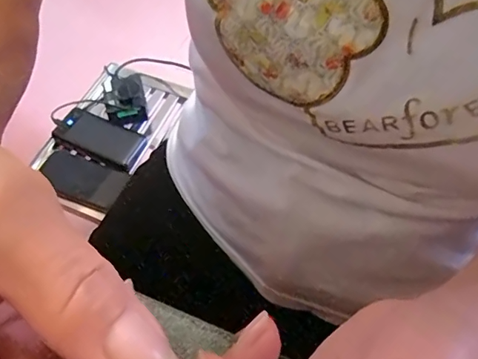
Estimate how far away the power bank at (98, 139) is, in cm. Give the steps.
Edge pixels: (60, 121), (138, 155)
Physical span ≈ 14.7 cm
Span in the image = sqrt((138 - 60)^2 + (155 - 121)^2) = 85 px
Focal length ≈ 460 px
Distance = focal length * physical span / span in the image = 460 * 14.7 / 85 = 79.6 cm
